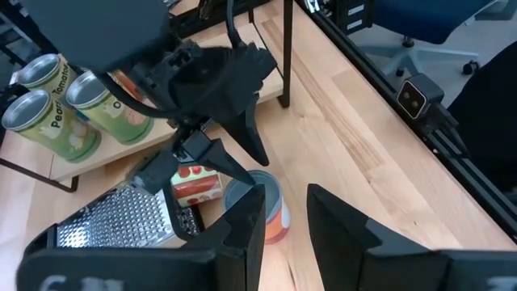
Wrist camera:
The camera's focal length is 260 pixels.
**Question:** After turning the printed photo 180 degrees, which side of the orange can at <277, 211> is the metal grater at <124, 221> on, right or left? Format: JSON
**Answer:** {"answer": "right"}

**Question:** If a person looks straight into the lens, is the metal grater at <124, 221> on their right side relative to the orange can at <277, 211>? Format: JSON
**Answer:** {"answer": "yes"}

